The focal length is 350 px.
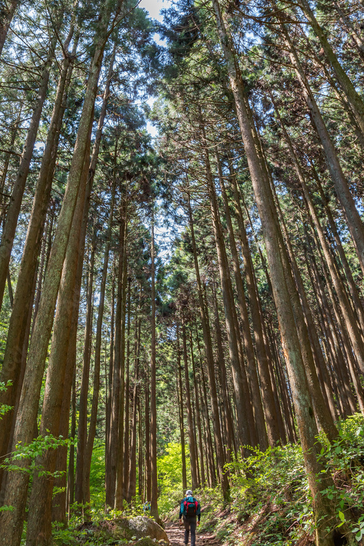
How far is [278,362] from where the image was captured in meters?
25.3

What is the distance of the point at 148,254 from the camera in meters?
19.7

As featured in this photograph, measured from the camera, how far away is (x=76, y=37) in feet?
30.8

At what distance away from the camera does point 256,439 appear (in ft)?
44.4

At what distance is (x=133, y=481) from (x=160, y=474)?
11.1m

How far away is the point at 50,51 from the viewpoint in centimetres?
1007

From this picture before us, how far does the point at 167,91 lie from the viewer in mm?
13681

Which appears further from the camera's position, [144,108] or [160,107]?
[160,107]

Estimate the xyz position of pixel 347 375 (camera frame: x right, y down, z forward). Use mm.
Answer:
(11733, 7259, 25532)

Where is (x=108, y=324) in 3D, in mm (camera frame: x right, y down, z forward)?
(-5072, 3516, 23698)

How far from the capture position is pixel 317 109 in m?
10.5

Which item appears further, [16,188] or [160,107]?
[160,107]

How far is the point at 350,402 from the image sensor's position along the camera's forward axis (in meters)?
22.2

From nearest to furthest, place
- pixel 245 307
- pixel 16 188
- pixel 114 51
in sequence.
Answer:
pixel 16 188 < pixel 114 51 < pixel 245 307

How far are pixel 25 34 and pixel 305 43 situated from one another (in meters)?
9.17

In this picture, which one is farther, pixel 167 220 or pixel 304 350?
pixel 167 220

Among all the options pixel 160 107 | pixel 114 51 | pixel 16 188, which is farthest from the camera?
pixel 160 107

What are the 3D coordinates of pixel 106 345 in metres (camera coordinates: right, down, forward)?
(-5.38, 5.12, 24.42)

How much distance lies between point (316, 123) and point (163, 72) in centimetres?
533

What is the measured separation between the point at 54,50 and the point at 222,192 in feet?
25.0

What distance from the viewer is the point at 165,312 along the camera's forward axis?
2147cm

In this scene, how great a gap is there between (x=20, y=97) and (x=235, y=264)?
31.8 feet

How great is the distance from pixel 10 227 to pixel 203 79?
7.94m
